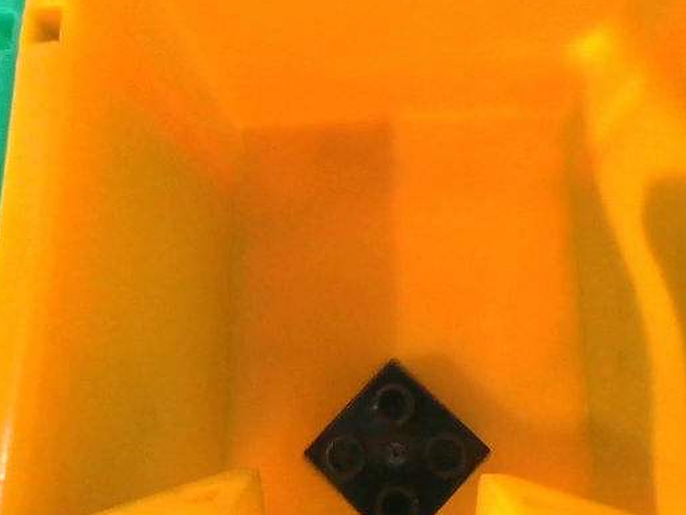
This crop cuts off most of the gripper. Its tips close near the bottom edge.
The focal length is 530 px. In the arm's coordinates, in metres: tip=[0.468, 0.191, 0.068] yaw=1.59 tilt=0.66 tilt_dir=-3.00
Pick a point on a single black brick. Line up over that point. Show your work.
Single black brick: pixel (394, 455)
Spot straight below the gripper: (382, 480)
Gap right in the image ~ 0.003 m
Gap up in the image ~ 0.005 m
Image right, in the arm's axes = (cos(yaw), sin(yaw)) = (cos(1.59), sin(1.59)) = (-0.019, 1.000)
Image up, in the arm's axes = (-sin(yaw), cos(yaw)) = (-1.000, -0.019)
Move = gap right * image right + gap up * image up = 0.003 * (-0.019, 1.000) + 0.005 * (-1.000, -0.019) = (-0.005, 0.003) m
Goal = tip + move = (0.468, 0.191) + (-0.005, 0.003) = (0.463, 0.194) m
Distance to move = sqrt((-0.005)**2 + 0.003**2) = 0.006 m
Lined up already (within 0.02 m)? 0.006 < 0.02, so yes
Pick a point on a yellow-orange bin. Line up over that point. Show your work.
Yellow-orange bin: pixel (115, 239)
Spot straight below the gripper: (382, 480)
Gap right in the image ~ -0.044 m
Gap up in the image ~ 0.045 m
Image right, in the arm's axes = (cos(yaw), sin(yaw)) = (cos(1.59), sin(1.59)) = (-0.019, 1.000)
Image up, in the arm's axes = (-sin(yaw), cos(yaw)) = (-1.000, -0.019)
Move = gap right * image right + gap up * image up = -0.044 * (-0.019, 1.000) + 0.045 * (-1.000, -0.019) = (-0.044, -0.045) m
Goal = tip + move = (0.468, 0.191) + (-0.044, -0.045) = (0.424, 0.146) m
Distance to move = sqrt((-0.044)**2 + (-0.045)**2) = 0.063 m
Lined up already (within 0.02 m)? 0.063 >= 0.02, so no
